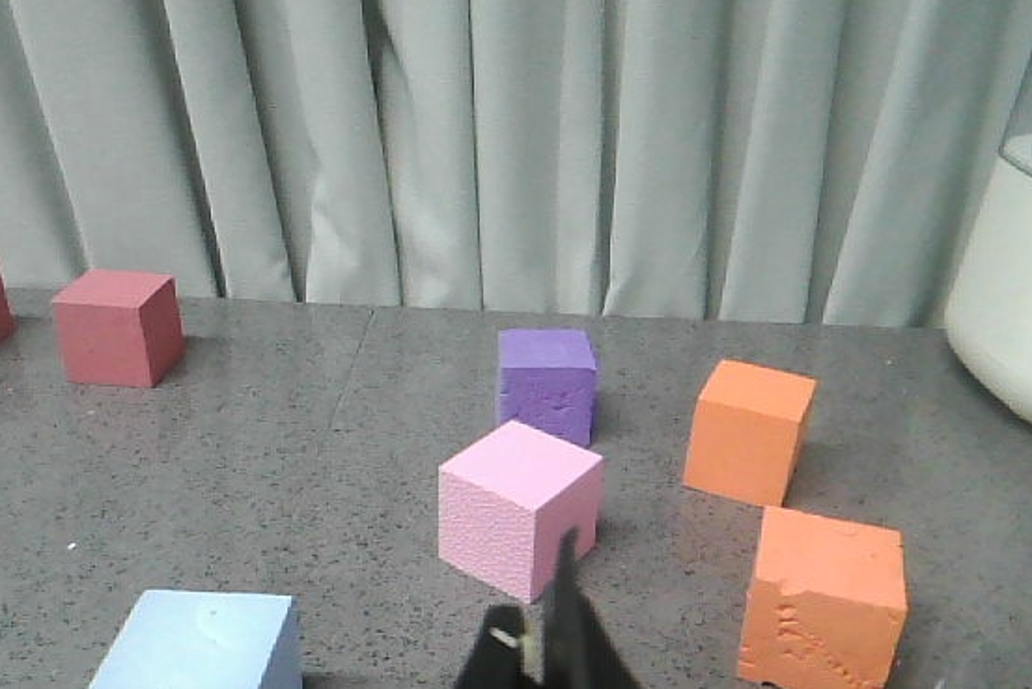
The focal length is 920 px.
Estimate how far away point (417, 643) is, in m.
0.436
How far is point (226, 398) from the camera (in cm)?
63.1
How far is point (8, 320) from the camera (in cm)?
69.8
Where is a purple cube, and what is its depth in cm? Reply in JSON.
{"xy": [549, 366], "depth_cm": 56.5}
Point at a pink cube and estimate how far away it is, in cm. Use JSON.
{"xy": [122, 338], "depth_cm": 61.8}
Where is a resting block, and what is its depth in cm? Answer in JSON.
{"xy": [196, 686], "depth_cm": 33.2}
